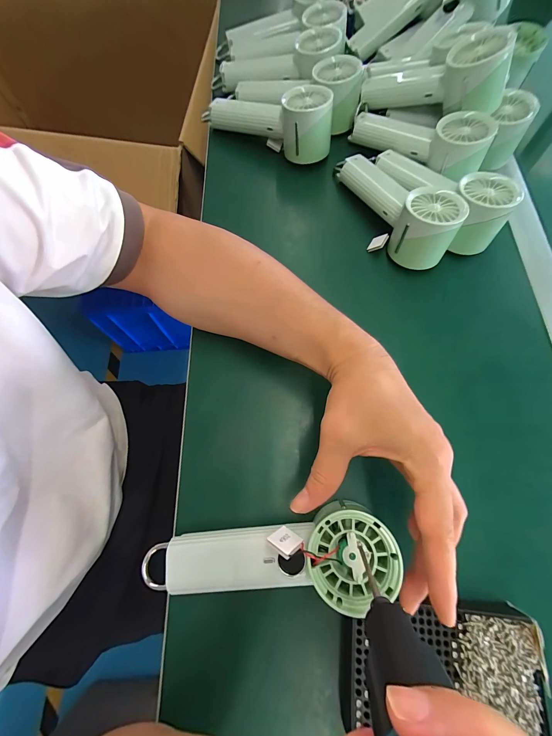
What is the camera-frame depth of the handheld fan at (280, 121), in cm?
38.2
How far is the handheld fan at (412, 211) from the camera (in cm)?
33.8
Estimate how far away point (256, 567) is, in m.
0.206
